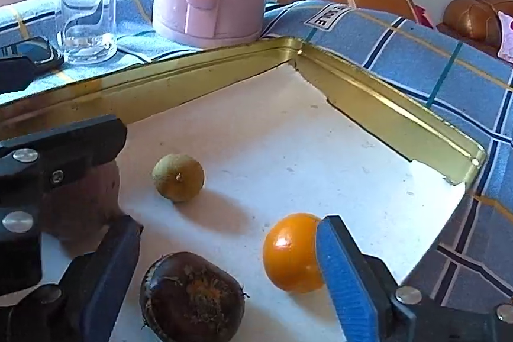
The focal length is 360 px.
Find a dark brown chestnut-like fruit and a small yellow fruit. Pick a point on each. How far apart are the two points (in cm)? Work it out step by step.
Dark brown chestnut-like fruit: at (193, 304), depth ~ 12.1 cm
Small yellow fruit: at (177, 173), depth ~ 18.9 cm
Gap in the image plane ~ 4.2 cm
Depth gap = 18.9 - 12.1 = 6.8 cm
Total distance = sqrt(gap in the image plane**2 + depth gap**2) = sqrt(4.2**2 + 6.8**2) = 8.0 cm
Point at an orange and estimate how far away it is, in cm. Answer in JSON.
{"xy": [292, 267], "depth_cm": 14.5}
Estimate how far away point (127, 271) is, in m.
0.101
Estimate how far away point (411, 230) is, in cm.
19.6
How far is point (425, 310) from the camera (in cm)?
6.7
